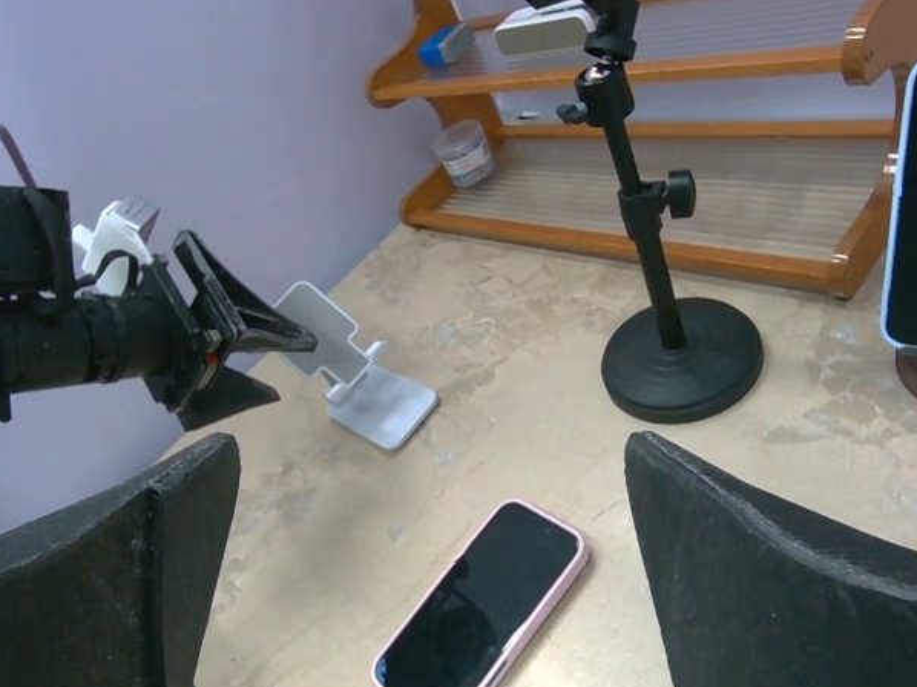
Fingers closer to the black clamp stand near (686, 351) or the pink-cased phone near (523, 635)? The pink-cased phone
